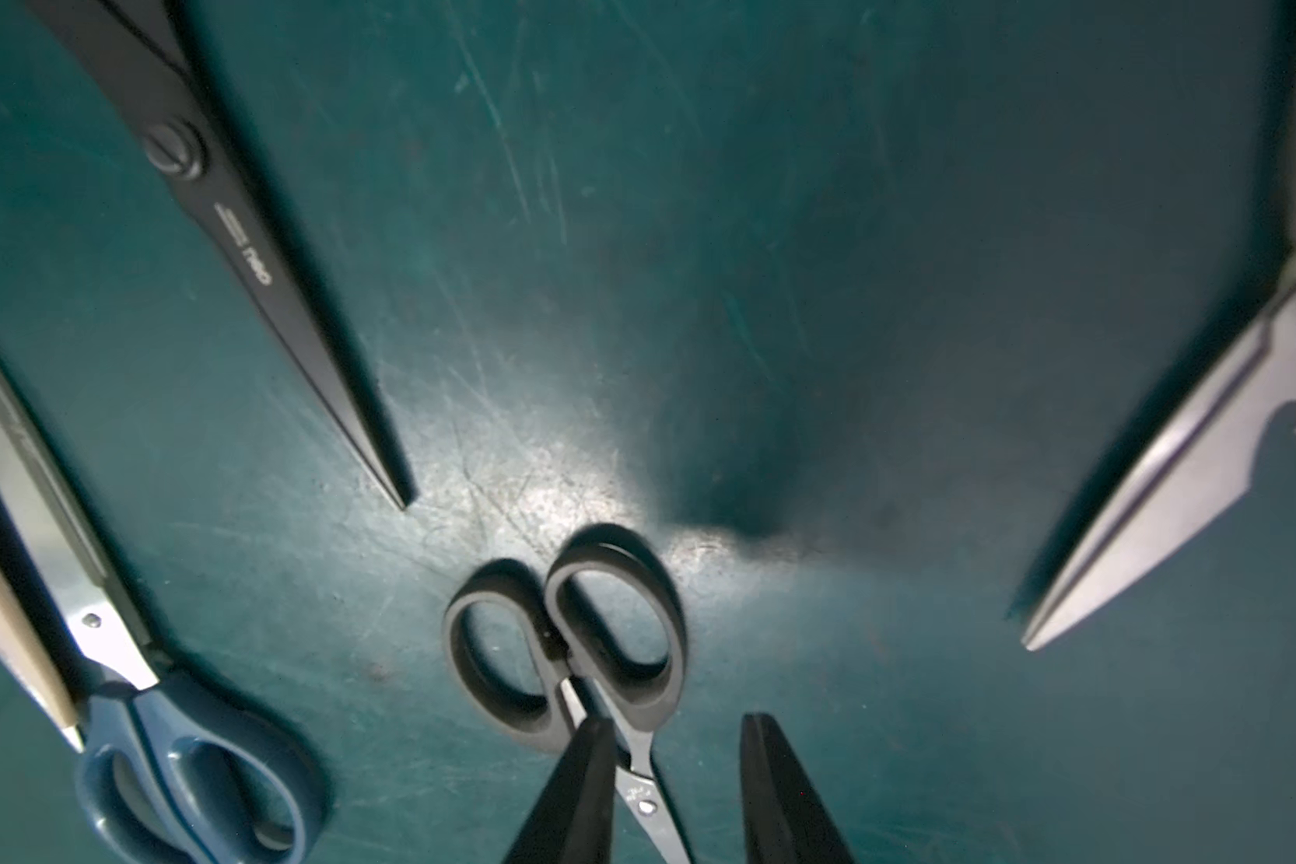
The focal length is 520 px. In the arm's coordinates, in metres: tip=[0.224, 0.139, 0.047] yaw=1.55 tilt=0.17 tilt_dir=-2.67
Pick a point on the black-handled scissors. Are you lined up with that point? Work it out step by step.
Black-handled scissors: pixel (120, 36)
Going straight down, the gripper lands at: (663, 636)
Error right in the picture ≈ -0.099 m
Error up in the picture ≈ 0.117 m
Picture right, in the arm's axes = (cos(yaw), sin(yaw)) = (cos(1.55), sin(1.55)) = (0.021, 1.000)
Picture up, in the arm's axes = (-sin(yaw), cos(yaw)) = (-1.000, 0.021)
Move = error right * picture right + error up * picture up = -0.099 * (0.021, 1.000) + 0.117 * (-1.000, 0.021) = (-0.119, -0.097) m
Goal = tip + move = (0.224, 0.139) + (-0.119, -0.097) = (0.105, 0.042) m
Distance to move = sqrt((-0.119)^2 + (-0.097)^2) = 0.154 m
Lined up (within 0.02 m)? 0.154 >= 0.02, so no
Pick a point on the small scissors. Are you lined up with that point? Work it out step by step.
Small scissors: pixel (566, 636)
Going straight down, the gripper lands at: (663, 636)
Error right in the picture ≈ -0.025 m
Error up in the picture ≈ -0.001 m
Picture right, in the arm's axes = (cos(yaw), sin(yaw)) = (cos(1.55), sin(1.55)) = (0.021, 1.000)
Picture up, in the arm's axes = (-sin(yaw), cos(yaw)) = (-1.000, 0.021)
Move = error right * picture right + error up * picture up = -0.025 * (0.021, 1.000) + (-0.001) * (-1.000, 0.021) = (0.000, -0.025) m
Goal = tip + move = (0.224, 0.139) + (0.000, -0.025) = (0.224, 0.114) m
Distance to move = sqrt(0.000^2 + (-0.025)^2) = 0.025 m
Lined up (within 0.02 m)? 0.025 >= 0.02, so no
